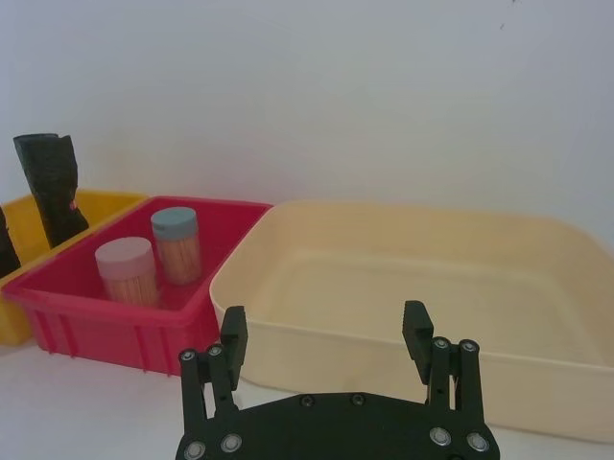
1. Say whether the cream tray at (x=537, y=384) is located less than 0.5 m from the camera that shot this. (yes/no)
Yes
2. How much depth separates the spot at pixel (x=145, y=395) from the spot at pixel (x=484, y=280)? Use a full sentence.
Compared with the spot at pixel (x=145, y=395), the spot at pixel (x=484, y=280) is farther from the lens by 0.109 m.
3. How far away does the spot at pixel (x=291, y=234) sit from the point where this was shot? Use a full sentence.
The distance between the lens and the spot at pixel (x=291, y=234) is 0.445 m.
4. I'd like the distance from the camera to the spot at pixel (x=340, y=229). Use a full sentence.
The camera is separated from the spot at pixel (x=340, y=229) by 0.437 m.
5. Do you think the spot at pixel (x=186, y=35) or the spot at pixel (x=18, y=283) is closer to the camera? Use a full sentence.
Looking at the spot at pixel (x=186, y=35) and the spot at pixel (x=18, y=283), what sits nearer the lens is the spot at pixel (x=18, y=283).
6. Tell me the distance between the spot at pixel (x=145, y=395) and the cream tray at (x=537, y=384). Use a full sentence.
A straight line from the spot at pixel (x=145, y=395) to the cream tray at (x=537, y=384) would be 0.278 m long.
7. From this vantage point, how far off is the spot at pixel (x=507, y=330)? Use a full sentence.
From the lens, the spot at pixel (x=507, y=330) is about 0.346 m away.
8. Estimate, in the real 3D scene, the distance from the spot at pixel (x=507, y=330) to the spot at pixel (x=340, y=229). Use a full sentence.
The estimated distance from the spot at pixel (x=340, y=229) to the spot at pixel (x=507, y=330) is 0.196 m.
